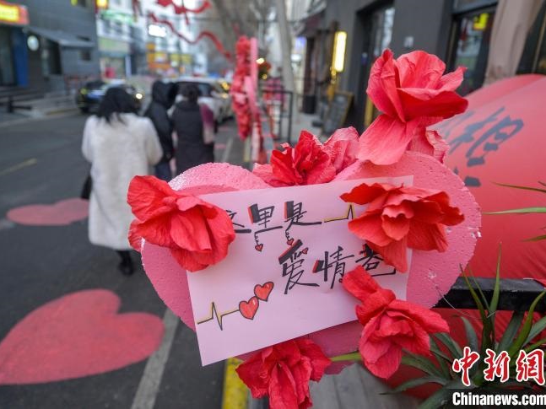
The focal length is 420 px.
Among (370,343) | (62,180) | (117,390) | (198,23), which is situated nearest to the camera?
(370,343)

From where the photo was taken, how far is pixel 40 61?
68.3 ft

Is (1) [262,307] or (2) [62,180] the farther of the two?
(2) [62,180]

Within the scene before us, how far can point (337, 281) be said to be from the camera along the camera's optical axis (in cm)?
116

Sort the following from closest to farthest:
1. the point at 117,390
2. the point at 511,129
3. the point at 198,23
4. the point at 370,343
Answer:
the point at 370,343, the point at 511,129, the point at 117,390, the point at 198,23

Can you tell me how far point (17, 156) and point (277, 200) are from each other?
1008 centimetres

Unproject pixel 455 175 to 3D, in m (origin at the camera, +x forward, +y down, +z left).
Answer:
(1.13, -0.08, -0.48)

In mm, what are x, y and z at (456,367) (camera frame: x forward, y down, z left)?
(1335, 510, -576)

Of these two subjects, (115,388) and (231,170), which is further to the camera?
(115,388)

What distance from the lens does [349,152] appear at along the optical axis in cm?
120

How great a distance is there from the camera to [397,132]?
1.06 m

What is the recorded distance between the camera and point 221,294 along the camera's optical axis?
1065 millimetres

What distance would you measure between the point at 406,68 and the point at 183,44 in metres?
60.5

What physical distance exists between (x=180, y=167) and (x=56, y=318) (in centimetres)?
246

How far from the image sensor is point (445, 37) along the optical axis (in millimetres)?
5441

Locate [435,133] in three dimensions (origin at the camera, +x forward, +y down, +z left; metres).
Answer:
(1.24, -0.21, -0.47)

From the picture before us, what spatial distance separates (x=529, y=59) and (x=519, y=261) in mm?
2504

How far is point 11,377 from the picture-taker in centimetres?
278

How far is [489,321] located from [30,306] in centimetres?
357

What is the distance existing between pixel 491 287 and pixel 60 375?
2.71 meters

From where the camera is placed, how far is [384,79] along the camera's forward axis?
103 centimetres

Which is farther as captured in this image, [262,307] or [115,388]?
[115,388]

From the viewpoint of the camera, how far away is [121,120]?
3.72 metres
